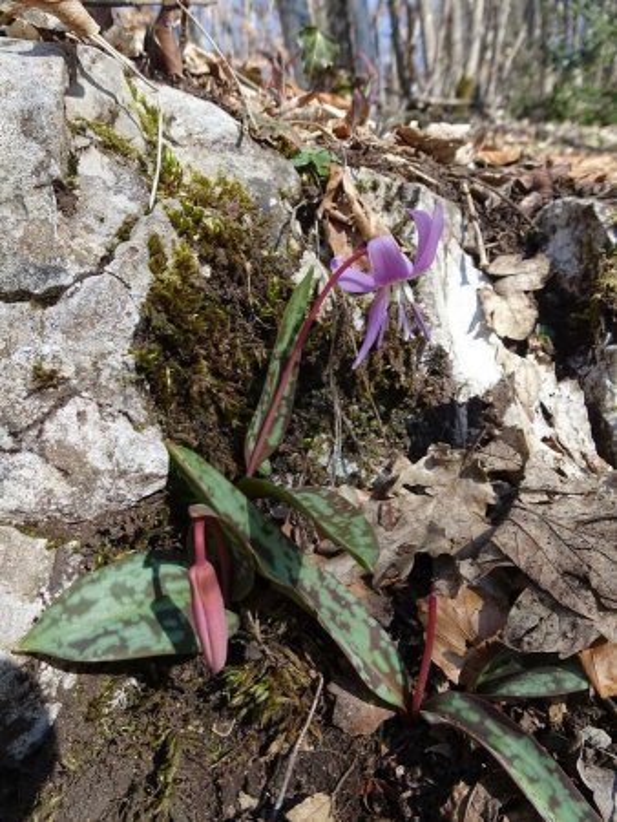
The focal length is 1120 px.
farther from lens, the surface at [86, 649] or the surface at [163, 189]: the surface at [163, 189]
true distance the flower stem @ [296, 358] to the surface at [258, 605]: 92 millimetres
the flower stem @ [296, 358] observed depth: 420 millimetres
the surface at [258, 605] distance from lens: 413 millimetres
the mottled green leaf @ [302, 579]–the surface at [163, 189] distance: 168 millimetres
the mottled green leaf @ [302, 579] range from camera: 396 millimetres
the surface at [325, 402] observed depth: 462 millimetres
